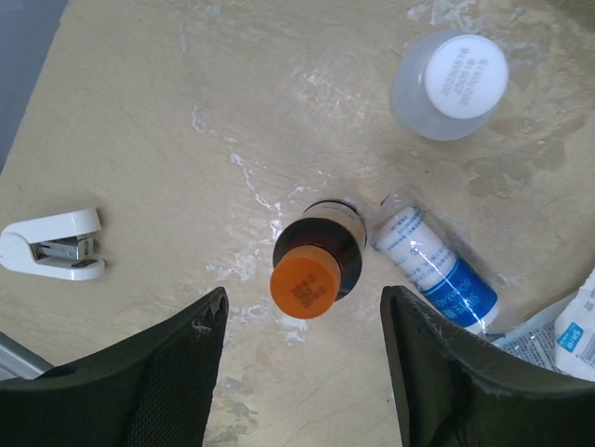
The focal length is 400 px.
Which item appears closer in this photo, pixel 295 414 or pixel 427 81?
pixel 427 81

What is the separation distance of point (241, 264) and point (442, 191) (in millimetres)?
141

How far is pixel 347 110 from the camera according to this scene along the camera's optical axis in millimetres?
240

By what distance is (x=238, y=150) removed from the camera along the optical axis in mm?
261

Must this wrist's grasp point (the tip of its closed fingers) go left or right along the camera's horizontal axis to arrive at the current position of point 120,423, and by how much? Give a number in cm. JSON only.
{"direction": "left", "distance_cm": 3.7}

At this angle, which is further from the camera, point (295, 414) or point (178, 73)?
point (295, 414)

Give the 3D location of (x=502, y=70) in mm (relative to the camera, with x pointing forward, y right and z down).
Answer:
(131, 70, -53)

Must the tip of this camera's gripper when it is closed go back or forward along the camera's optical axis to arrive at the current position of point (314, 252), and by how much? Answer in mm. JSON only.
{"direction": "forward", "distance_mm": 21}

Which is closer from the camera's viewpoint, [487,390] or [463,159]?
[487,390]

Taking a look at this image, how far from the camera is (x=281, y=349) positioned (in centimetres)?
28.5

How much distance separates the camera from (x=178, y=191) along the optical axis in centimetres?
27.6

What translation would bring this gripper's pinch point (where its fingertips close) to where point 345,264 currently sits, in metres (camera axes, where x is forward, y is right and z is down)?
(0.033, 0.016, -0.008)

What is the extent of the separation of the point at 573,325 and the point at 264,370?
0.202 metres

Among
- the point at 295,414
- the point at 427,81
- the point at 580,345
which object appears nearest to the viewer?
the point at 427,81

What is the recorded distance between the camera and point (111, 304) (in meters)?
0.307

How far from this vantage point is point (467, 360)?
0.078 m

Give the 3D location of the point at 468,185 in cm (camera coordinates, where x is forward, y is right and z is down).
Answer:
(23.4, 10.4, -2.3)

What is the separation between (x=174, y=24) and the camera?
0.830ft

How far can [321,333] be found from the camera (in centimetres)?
27.5

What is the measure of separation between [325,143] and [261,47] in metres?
0.069

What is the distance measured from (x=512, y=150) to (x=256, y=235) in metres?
0.168

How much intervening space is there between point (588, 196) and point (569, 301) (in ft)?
0.210

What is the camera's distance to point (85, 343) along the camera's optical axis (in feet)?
1.048

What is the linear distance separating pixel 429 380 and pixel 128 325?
267 mm

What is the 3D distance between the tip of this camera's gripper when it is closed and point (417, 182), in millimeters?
126

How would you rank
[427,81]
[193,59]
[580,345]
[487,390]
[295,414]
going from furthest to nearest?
1. [295,414]
2. [193,59]
3. [580,345]
4. [427,81]
5. [487,390]

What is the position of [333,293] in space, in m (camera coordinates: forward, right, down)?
(0.164, 0.015, 0.029)
